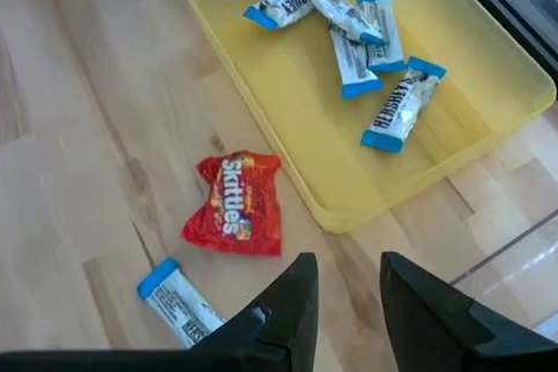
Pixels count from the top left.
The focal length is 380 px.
- Tell the distance of the fingers tips to the yellow bin at (x=353, y=180). Reply in plain English.
- The gap from the gripper tips to the yellow bin at (x=353, y=180) is around 19.5 cm.
- Is the red packet at (x=234, y=224) at a distance of less than 44 cm from the tips of the gripper fingers?
- Yes
